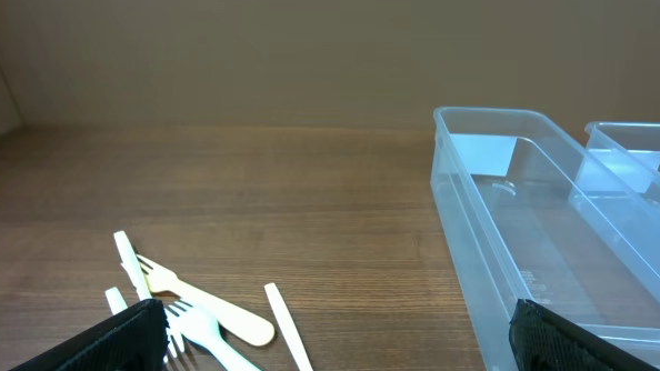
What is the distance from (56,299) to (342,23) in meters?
0.477

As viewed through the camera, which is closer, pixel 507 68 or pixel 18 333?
pixel 18 333

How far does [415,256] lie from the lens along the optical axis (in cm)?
35.5

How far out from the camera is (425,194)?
448 millimetres

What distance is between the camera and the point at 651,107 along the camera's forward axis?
588mm

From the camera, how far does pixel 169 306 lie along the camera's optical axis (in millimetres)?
299

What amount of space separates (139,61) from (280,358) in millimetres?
518

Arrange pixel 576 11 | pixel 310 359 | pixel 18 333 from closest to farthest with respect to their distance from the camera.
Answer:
pixel 310 359 < pixel 18 333 < pixel 576 11

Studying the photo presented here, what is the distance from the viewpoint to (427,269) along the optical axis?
13.38 inches

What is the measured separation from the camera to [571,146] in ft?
1.184

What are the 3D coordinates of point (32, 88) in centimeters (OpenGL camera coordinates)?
(-48.6, 15.9, -60.1)

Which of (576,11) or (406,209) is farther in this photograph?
(576,11)

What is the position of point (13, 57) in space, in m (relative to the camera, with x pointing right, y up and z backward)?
(-0.492, 0.200, -0.575)

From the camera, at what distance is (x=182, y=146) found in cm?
56.0

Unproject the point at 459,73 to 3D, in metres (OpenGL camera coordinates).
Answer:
(0.207, 0.178, -0.569)

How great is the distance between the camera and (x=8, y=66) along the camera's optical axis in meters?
0.582

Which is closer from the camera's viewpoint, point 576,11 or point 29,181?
point 29,181

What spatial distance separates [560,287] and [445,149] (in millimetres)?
168

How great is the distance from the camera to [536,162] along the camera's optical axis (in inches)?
16.82

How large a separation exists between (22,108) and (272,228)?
1.764ft

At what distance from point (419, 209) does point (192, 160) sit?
0.322 m

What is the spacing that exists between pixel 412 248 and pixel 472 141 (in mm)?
168

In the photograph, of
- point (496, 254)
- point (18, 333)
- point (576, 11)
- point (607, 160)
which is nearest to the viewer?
point (496, 254)
